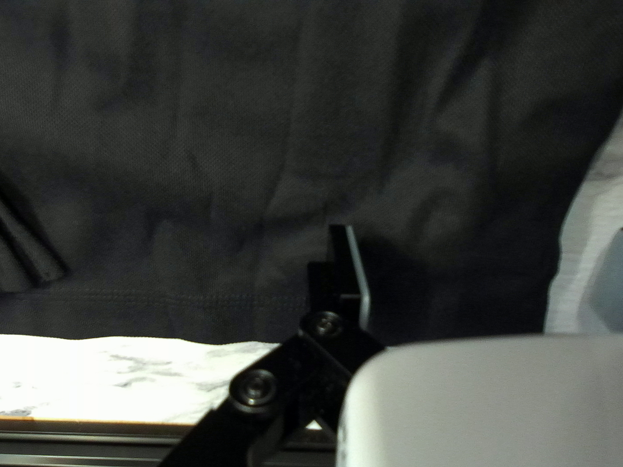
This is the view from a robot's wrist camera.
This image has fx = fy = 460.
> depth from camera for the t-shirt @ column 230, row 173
It's roughly 0.15 metres from the lens.
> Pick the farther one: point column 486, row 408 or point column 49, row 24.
That's point column 49, row 24.
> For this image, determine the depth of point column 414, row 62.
About 0.14 metres from the camera.
